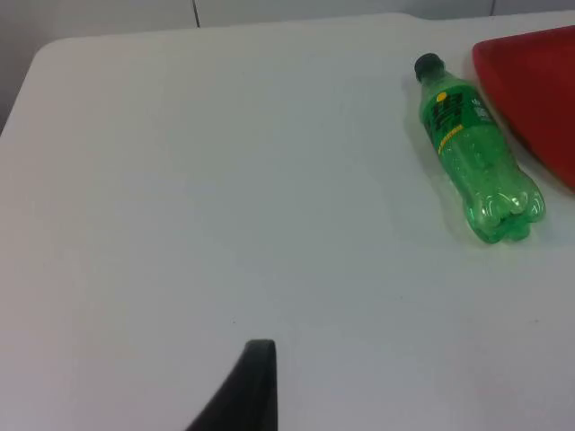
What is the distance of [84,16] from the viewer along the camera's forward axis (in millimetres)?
722

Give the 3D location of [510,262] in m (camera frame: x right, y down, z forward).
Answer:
(0.187, 0.032, 0.473)

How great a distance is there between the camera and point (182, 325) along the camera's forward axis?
17.69 inches

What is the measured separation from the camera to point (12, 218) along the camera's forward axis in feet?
1.757

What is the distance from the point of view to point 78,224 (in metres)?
0.526

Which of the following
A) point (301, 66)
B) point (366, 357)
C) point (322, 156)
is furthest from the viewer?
point (301, 66)

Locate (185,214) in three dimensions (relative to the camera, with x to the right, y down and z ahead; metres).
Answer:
(-0.101, -0.011, 0.528)

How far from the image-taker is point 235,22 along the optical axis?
0.739 meters

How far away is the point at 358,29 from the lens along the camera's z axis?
72.0cm

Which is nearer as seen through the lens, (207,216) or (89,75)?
(207,216)

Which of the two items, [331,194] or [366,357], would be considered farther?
[331,194]

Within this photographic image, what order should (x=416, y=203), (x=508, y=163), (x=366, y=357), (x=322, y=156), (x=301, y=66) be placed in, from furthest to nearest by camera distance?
(x=301, y=66), (x=322, y=156), (x=416, y=203), (x=508, y=163), (x=366, y=357)

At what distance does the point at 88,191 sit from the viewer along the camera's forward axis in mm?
554

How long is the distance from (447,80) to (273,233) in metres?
0.236

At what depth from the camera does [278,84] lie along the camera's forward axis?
65.3cm

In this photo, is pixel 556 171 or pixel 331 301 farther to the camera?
pixel 556 171

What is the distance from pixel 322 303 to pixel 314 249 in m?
0.057

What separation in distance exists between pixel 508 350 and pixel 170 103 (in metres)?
0.444

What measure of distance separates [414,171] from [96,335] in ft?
1.082

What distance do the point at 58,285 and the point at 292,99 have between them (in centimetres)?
32.2

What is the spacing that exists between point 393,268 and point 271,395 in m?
0.390

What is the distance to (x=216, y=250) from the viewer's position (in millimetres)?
498

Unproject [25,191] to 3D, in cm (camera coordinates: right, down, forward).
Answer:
(-26.6, -3.4, 55.9)
